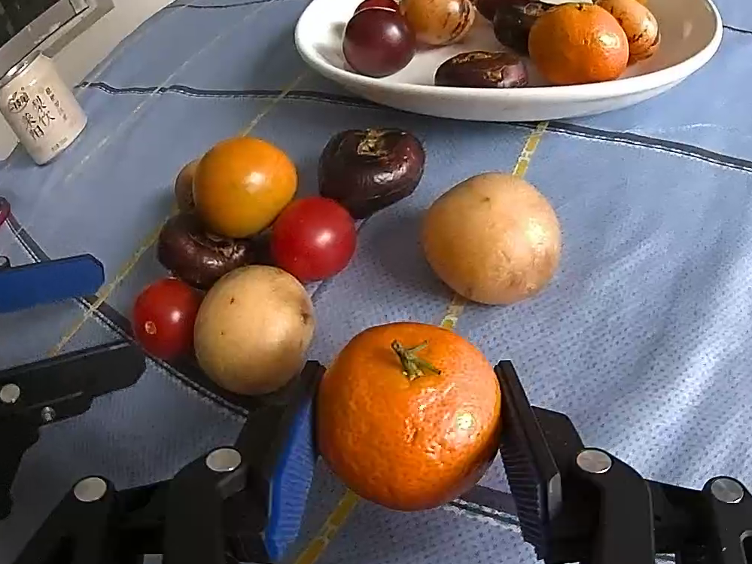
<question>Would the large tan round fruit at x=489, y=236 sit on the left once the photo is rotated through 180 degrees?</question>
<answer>yes</answer>
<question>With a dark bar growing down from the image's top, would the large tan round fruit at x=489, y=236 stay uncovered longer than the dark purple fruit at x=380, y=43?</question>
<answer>yes</answer>
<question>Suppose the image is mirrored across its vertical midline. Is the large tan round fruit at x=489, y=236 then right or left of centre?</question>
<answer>left</answer>
